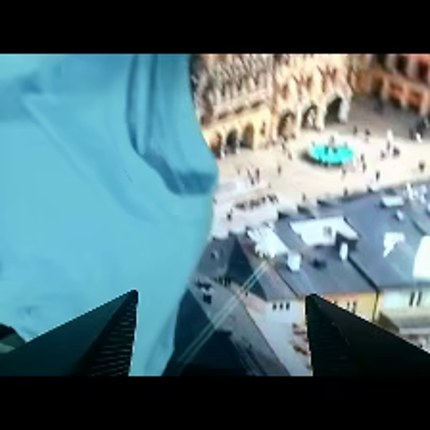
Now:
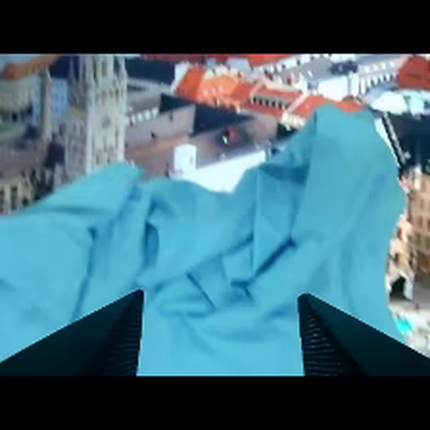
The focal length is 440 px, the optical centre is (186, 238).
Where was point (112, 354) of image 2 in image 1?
on the gripper
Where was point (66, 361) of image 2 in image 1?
on the gripper
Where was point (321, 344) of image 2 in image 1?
on the gripper
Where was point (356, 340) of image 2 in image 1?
on the gripper
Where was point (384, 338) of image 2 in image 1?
on the gripper
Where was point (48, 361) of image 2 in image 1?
on the gripper
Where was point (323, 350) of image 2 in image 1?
on the gripper
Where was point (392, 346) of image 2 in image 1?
on the gripper
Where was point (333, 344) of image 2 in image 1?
on the gripper
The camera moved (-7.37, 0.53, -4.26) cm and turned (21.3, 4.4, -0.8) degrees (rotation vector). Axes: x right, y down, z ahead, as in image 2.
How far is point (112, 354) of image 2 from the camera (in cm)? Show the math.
Same point in image 1: it moves with the camera, so can't triangulate
Estimated depth ~ 13.2 cm
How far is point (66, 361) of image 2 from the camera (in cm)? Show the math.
Same point in image 1: it moves with the camera, so can't triangulate
Estimated depth ~ 10.6 cm
